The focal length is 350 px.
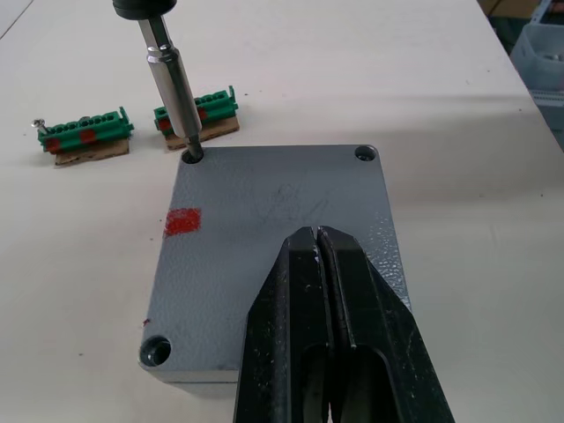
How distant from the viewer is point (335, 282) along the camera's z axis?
0.238 feet

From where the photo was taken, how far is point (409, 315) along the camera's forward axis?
2.60 inches

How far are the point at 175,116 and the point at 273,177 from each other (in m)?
0.037

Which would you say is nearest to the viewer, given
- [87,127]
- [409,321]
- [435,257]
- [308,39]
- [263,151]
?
[409,321]

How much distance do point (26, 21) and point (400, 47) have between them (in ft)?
1.018

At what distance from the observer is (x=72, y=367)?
0.139 m

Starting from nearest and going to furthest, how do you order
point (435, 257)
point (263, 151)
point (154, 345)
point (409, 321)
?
point (409, 321) → point (154, 345) → point (263, 151) → point (435, 257)

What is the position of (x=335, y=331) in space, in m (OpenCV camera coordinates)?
(0.010, 0.022, 0.064)

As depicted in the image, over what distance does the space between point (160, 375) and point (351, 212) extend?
0.071m

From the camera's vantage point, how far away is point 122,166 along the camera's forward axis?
0.658 feet

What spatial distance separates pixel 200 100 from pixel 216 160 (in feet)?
0.312

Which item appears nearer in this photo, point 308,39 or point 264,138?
point 264,138

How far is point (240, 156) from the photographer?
0.406ft

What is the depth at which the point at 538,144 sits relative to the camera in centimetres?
20.4

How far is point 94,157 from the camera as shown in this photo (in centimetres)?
20.2

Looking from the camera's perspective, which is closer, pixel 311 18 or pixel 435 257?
pixel 435 257

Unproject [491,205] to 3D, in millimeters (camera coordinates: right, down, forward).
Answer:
(109, -2, 180)

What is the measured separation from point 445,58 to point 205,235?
9.23 inches

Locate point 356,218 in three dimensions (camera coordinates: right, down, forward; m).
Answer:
(0.023, 0.002, 0.108)

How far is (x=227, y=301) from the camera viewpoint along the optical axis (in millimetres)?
97

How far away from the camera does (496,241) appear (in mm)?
168

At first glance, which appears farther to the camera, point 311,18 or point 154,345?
point 311,18

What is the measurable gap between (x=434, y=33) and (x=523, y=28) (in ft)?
3.521
